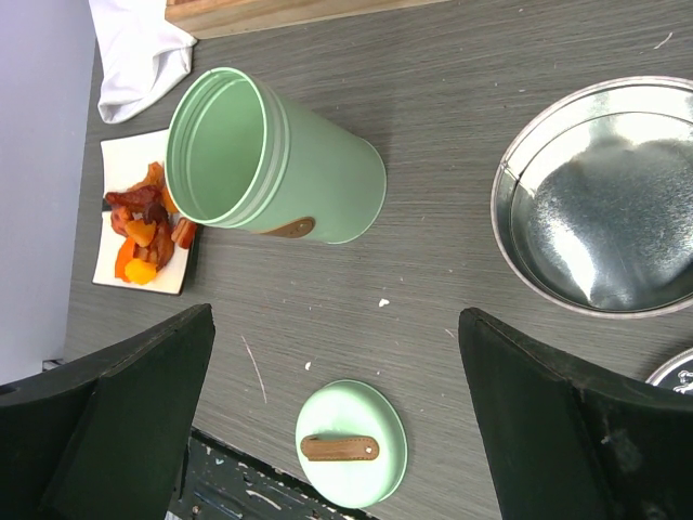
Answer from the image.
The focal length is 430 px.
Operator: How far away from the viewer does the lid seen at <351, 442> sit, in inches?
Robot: around 14.1 inches
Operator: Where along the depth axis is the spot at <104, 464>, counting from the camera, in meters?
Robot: around 0.081 meters
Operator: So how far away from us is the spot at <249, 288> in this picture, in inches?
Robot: around 18.7 inches
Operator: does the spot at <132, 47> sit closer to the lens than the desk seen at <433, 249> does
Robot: no
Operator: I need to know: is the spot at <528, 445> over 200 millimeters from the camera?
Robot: no
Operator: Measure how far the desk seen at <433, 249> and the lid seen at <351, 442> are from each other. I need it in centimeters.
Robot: around 17.7 centimeters
